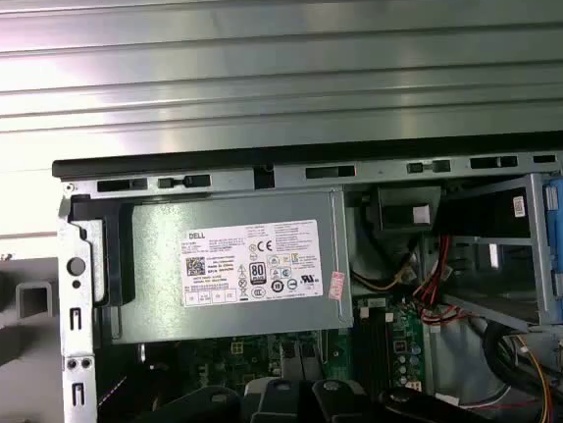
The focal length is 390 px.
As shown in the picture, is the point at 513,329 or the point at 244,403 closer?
the point at 244,403

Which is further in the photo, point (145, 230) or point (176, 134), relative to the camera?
point (176, 134)

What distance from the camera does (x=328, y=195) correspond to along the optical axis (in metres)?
0.22

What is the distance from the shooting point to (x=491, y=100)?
392 millimetres

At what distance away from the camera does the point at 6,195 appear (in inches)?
14.48

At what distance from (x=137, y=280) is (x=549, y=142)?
0.24 metres

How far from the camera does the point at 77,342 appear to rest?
195mm

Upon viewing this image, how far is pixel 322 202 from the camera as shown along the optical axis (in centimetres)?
21.8

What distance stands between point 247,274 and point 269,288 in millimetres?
14

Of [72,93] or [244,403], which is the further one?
[72,93]

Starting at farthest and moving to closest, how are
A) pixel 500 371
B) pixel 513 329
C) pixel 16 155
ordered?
pixel 16 155 > pixel 500 371 > pixel 513 329

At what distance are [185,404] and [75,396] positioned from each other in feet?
0.42

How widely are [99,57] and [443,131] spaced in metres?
0.35

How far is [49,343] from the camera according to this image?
1.165ft

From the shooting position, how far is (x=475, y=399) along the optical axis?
0.37 m

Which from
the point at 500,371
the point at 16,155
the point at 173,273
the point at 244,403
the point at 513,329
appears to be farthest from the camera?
the point at 16,155

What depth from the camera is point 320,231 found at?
218 mm

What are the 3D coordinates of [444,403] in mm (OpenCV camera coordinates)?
(43, 51, 102)

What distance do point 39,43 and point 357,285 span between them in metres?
0.39

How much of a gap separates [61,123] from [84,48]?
0.256 feet

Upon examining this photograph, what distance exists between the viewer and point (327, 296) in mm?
216

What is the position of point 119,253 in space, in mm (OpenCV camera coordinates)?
(-87, 23, 205)

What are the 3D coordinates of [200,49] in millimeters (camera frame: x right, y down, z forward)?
(-81, -161, 384)
